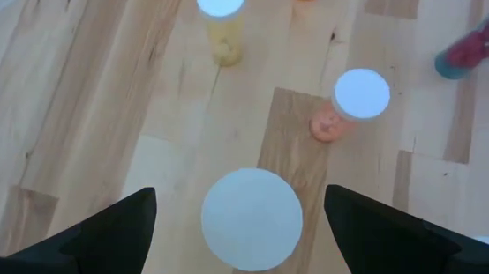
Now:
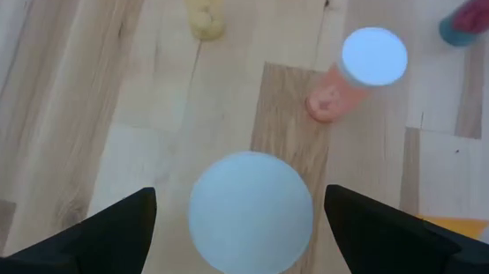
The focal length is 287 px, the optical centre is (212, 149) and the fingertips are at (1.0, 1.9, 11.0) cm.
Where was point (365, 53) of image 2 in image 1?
[354, 91]
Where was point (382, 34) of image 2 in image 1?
[369, 75]
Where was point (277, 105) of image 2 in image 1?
[284, 125]
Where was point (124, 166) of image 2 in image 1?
[149, 172]
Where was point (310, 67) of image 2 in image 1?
[315, 93]
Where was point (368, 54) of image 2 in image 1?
[357, 91]
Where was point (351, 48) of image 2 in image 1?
[343, 86]
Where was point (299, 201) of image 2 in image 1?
[291, 212]
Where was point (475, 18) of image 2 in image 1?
[464, 57]
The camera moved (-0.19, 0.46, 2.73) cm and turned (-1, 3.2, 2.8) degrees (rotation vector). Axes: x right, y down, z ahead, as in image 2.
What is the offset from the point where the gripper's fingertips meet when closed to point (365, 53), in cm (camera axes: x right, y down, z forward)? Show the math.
Match in image 1: (354, 91)
Lens distortion: small
Corrected for the turn = (354, 91) rotated by (1, -3.2, -2.8) degrees = (332, 81)
Disparity in x = 332 - 365 = -33 px
Pixels from centre = 332 - 212 = 120 px
Depth = (focal length * move right - pixels from centre * move ahead) / disparity = (287 * (-0.19) - 120 * 2.73) / (-33) = (-54.53 - 327.6) / (-33) = -382.13 / (-33) = 11.6 cm
Right of the camera = (x - centre x) * depth / focal length = (365 - 212) * 11.6 / 287 = 6.2 cm
Down from the camera = (y - centre y) * depth / focal length = (53 - 149) * 11.6 / 287 = -3.9 cm
From the fingertips = (right, down, depth) - fingertips = (6.2, -3.9, 11.6) - (1.0, 1.9, 11.0) = (5.2, -5.8, 0.6) cm
Between the fingers? no
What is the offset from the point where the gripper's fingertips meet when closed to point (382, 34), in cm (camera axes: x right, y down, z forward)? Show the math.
Match in image 1: (369, 75)
Lens distortion: small
Corrected for the turn = (369, 75) rotated by (1, -3.2, -2.8) degrees = (346, 65)
Disparity in x = 346 - 382 = -36 px
Pixels from centre = 346 - 212 = 134 px
Depth = (focal length * move right - pixels from centre * move ahead) / disparity = (287 * (-0.19) - 134 * 2.73) / (-36) = (-54.53 - 365.82) / (-36) = -420.35 / (-36) = 11.7 cm
Right of the camera = (x - centre x) * depth / focal length = (382 - 212) * 11.7 / 287 = 6.9 cm
Down from the camera = (y - centre y) * depth / focal length = (34 - 149) * 11.7 / 287 = -4.7 cm
From the fingertips = (right, down, depth) - fingertips = (6.9, -4.7, 11.7) - (1.0, 1.9, 11.0) = (5.9, -6.6, 0.7) cm
Between the fingers? no
